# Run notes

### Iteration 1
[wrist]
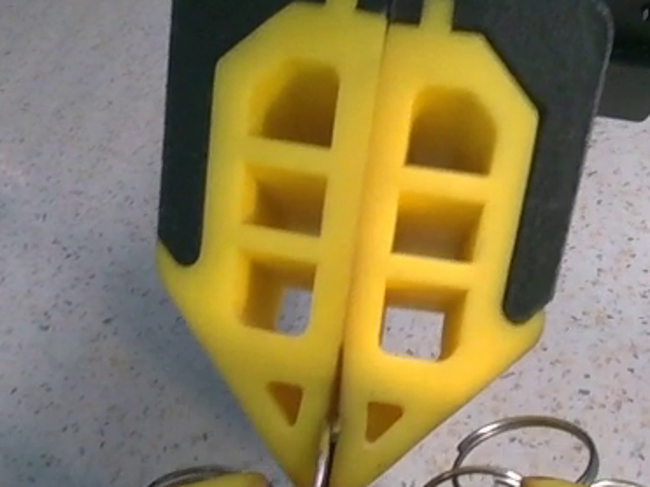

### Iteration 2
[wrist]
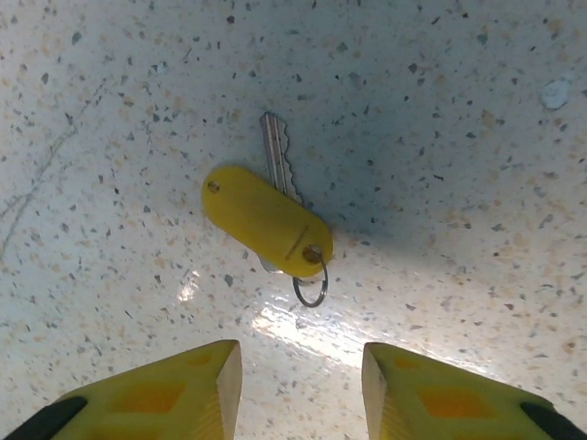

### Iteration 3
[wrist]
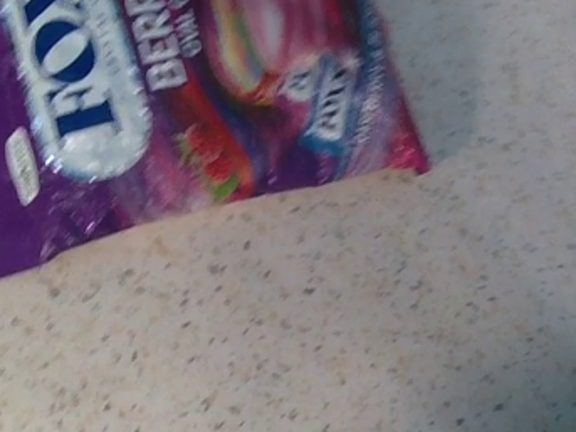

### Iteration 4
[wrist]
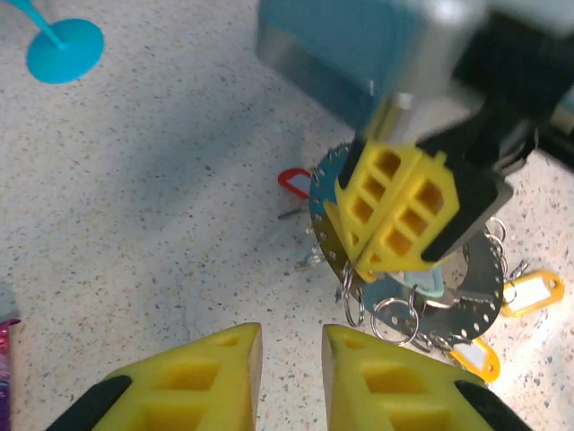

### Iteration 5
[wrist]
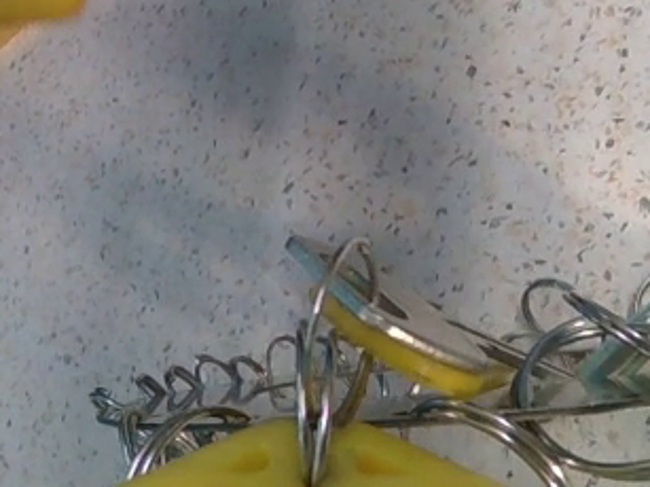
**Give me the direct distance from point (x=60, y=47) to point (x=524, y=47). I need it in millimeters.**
242

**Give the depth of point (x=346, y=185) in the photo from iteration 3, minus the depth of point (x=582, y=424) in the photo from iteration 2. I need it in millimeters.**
138

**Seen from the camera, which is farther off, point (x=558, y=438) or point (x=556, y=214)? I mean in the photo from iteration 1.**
point (x=558, y=438)

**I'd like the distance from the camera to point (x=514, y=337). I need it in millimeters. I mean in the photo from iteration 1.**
84

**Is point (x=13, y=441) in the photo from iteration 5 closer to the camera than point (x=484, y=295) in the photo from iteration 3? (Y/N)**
N

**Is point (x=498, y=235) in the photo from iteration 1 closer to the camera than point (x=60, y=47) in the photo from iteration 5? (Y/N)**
Y

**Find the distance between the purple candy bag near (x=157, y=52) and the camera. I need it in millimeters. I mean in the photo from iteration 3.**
220

